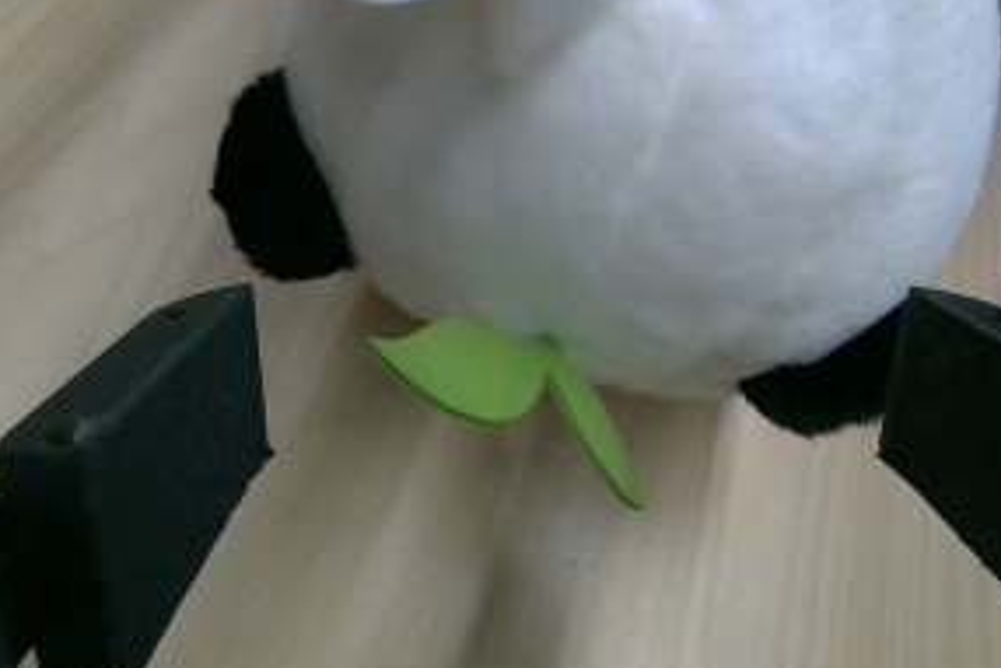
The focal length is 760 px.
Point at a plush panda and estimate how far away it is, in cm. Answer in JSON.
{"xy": [624, 110], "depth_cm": 10.0}
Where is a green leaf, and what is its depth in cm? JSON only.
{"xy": [474, 368], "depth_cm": 10.9}
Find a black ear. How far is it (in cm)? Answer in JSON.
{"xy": [820, 396], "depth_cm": 12.5}
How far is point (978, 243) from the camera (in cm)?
23.4
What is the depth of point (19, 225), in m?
0.18
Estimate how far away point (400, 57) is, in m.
0.11
